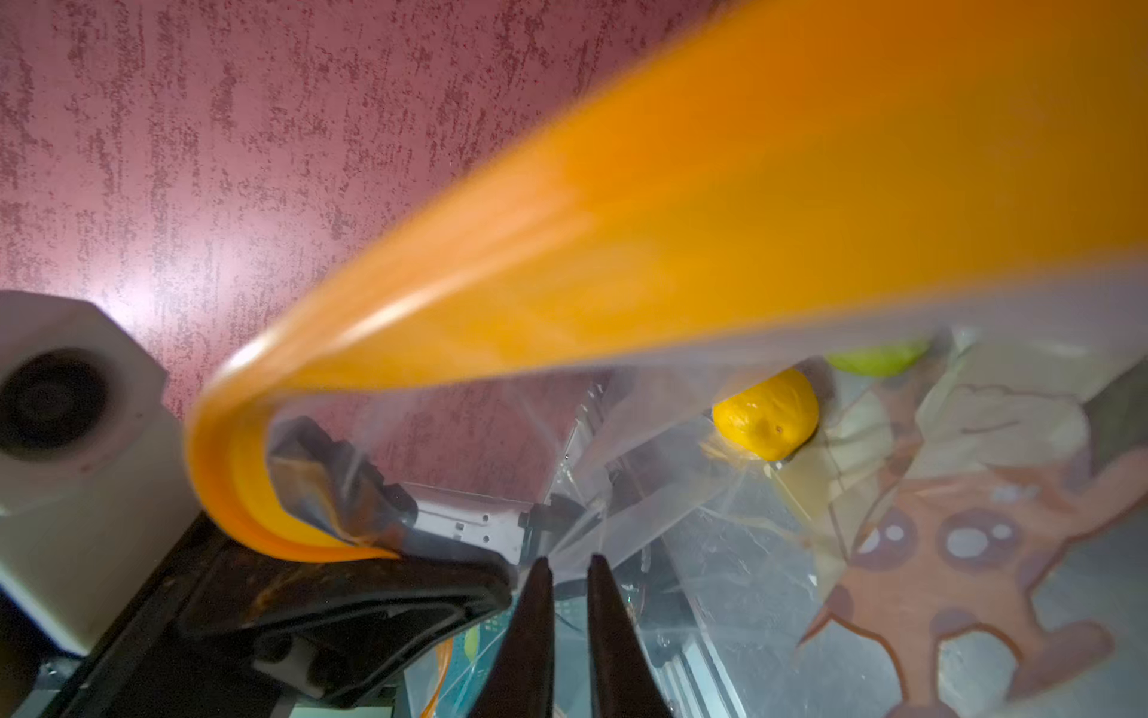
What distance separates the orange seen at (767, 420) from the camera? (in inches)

The range from the camera to the orange seen at (767, 420) is 11.8 in.

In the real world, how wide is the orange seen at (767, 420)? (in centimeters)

The width of the orange seen at (767, 420) is 6.8 cm.

